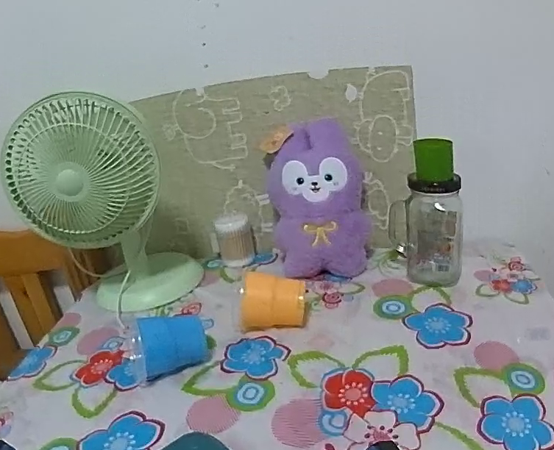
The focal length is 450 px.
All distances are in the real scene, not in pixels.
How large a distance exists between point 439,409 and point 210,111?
0.529m

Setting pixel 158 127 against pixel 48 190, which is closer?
pixel 48 190

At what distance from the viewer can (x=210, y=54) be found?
0.658m

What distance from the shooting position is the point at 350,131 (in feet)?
2.224

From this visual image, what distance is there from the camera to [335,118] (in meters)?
0.674

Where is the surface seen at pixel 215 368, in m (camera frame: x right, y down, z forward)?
(-0.064, 0.155, 0.468)

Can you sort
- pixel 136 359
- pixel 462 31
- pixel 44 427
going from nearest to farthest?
pixel 44 427 < pixel 136 359 < pixel 462 31

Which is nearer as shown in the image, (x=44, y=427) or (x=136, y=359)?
(x=44, y=427)

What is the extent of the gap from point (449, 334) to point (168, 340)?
1.022ft

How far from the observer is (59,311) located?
33.10 inches

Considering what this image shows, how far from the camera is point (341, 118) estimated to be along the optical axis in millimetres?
673

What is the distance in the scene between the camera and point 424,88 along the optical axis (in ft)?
2.103

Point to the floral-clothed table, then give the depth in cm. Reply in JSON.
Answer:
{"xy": [522, 348], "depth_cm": 43.4}

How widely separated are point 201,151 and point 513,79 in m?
0.515

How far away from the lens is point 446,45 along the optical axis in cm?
61.4

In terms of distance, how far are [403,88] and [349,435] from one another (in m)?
0.500

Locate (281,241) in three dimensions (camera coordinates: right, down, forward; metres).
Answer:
(0.006, 0.024, 0.654)

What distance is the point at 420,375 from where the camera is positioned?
1.374ft
